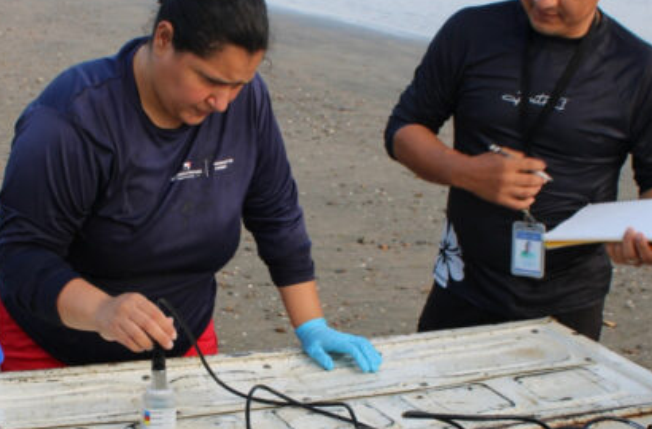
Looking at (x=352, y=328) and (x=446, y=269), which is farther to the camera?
(x=352, y=328)

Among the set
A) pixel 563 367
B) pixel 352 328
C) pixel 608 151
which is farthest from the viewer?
pixel 352 328

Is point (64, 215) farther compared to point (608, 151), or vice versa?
point (608, 151)

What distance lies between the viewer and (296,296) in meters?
2.83

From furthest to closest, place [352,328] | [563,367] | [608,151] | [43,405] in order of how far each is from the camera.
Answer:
[352,328] → [608,151] → [563,367] → [43,405]

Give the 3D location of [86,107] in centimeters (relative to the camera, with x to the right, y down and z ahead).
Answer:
(-54, -24, 232)

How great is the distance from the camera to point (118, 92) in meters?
2.38

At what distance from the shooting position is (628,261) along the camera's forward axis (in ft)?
9.15

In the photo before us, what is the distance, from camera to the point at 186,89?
7.45 feet

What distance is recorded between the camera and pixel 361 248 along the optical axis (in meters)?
7.15

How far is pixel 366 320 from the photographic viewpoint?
5.91 metres

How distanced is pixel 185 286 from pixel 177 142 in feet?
1.35

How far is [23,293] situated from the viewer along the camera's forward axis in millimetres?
2264

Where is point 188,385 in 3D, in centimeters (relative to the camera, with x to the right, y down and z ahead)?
(-32, 39, 234)

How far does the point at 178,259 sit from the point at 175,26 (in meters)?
0.60

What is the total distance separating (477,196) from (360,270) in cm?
367

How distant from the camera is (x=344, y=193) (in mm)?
8368

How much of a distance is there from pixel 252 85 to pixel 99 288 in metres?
0.65

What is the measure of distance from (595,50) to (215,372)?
1.49 metres

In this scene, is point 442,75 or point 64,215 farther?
point 442,75

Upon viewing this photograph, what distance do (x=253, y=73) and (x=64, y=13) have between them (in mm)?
16946

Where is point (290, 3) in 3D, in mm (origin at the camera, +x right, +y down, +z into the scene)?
(-772, -4395, 22016)

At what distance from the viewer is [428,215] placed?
8.00m
